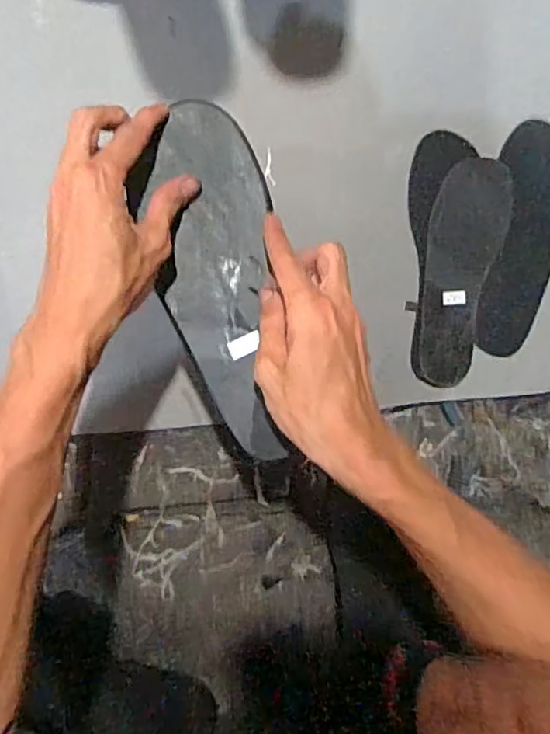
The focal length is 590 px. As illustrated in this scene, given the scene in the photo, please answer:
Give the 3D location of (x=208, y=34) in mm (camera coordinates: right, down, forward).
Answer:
(-63, -314, 538)

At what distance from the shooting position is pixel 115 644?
1.885 ft

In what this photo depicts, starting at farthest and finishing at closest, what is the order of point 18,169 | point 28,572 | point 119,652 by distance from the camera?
point 119,652 → point 18,169 → point 28,572

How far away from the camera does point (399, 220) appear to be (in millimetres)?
571

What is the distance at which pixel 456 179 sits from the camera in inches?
22.86

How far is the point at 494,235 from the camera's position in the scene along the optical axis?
0.60 m

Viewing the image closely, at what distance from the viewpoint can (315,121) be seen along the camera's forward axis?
55.5cm

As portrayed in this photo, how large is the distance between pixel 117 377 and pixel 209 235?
18.0 cm

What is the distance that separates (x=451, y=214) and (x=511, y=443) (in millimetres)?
246

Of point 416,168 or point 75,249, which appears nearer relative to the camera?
point 75,249

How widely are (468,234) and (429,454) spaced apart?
9.00 inches

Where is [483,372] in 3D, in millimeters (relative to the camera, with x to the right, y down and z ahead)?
(215, 5, 613)

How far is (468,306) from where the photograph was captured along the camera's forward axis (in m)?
0.59

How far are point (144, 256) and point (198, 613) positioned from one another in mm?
381

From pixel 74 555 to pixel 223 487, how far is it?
0.16 m

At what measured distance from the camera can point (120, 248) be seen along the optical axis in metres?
0.35

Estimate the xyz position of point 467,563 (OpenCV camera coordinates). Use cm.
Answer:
(11.8, 12.0, 37.1)

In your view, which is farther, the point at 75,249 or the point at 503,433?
the point at 503,433

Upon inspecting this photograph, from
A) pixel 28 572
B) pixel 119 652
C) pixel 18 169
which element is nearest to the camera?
pixel 28 572

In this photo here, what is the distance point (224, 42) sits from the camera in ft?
1.77

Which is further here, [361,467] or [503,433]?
[503,433]

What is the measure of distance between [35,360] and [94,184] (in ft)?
0.36

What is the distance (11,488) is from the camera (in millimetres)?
325
